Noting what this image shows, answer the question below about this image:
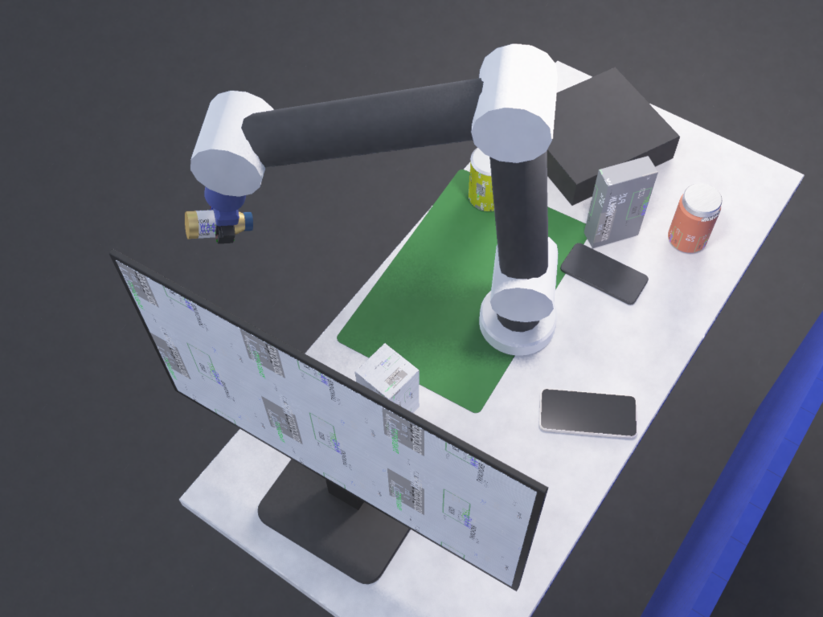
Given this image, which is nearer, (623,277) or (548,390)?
(548,390)

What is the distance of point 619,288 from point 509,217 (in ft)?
1.342

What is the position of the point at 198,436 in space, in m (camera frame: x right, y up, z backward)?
(-0.544, -0.327, -2.449)

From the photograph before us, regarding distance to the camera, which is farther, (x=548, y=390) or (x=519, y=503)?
(x=548, y=390)

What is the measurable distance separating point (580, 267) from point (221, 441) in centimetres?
115.5

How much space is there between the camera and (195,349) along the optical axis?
1.266 m

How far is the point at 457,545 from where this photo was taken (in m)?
1.293

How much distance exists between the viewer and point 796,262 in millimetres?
2712

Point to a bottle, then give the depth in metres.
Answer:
[207,223], 1.493 metres

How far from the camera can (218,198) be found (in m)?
1.412

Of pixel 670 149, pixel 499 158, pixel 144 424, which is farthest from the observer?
pixel 144 424

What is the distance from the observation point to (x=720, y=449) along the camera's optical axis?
2.414 metres

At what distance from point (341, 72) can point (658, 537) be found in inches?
69.18

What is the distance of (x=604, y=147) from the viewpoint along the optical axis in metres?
1.774

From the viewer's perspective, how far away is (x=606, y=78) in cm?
186.7

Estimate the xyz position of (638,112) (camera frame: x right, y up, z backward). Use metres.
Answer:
(0.430, 0.371, -1.818)

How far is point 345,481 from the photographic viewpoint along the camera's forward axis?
135.1 centimetres

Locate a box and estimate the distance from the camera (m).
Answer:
[391,377], 1.453 m

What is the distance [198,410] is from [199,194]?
0.721m
